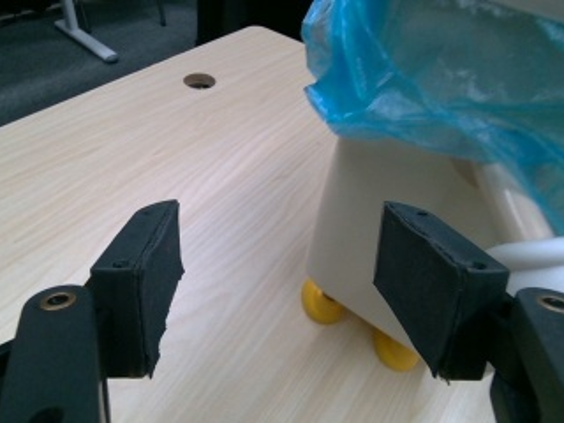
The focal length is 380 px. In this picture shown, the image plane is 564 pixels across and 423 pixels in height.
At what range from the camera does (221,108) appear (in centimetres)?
54.0

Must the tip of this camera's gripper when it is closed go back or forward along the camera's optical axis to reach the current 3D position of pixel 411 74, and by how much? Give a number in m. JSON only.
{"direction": "forward", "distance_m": 0.026}

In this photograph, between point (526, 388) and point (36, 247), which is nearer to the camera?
point (526, 388)

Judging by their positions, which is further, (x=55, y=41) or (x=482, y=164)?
(x=55, y=41)

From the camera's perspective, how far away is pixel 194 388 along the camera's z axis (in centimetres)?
28.2

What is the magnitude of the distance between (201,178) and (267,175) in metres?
0.078

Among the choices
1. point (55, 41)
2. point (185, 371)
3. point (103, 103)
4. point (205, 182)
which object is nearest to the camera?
point (185, 371)

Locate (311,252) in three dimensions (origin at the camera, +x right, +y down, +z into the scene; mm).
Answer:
(19, 29, 266)

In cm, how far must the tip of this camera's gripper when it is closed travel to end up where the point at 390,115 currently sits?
6.7

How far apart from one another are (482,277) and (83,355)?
0.068 m

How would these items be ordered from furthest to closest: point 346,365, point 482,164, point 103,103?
point 103,103 > point 346,365 > point 482,164

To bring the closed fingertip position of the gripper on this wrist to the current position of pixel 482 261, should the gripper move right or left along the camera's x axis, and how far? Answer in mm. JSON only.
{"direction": "right", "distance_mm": 39}

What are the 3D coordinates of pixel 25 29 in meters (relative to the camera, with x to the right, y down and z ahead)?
(-1.360, -0.969, 1.896)

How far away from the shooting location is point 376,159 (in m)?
0.189

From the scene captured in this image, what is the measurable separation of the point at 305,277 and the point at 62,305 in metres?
0.314

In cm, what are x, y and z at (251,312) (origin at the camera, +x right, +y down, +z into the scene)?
(-2.8, 8.8, 33.3)

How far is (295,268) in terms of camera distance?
0.373m

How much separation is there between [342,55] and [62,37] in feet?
7.386

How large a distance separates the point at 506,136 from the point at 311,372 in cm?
23.8

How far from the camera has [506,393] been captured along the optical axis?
0.068 m

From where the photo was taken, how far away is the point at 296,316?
338 mm

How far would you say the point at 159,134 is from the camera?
18.86 inches

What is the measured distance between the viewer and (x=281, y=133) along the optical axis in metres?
0.522

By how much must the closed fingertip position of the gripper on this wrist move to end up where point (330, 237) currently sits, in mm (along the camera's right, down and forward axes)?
(30, 8, 126)

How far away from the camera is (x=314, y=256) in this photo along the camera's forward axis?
0.864 feet

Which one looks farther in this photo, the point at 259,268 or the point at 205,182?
the point at 205,182

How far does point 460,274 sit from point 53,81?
1953mm
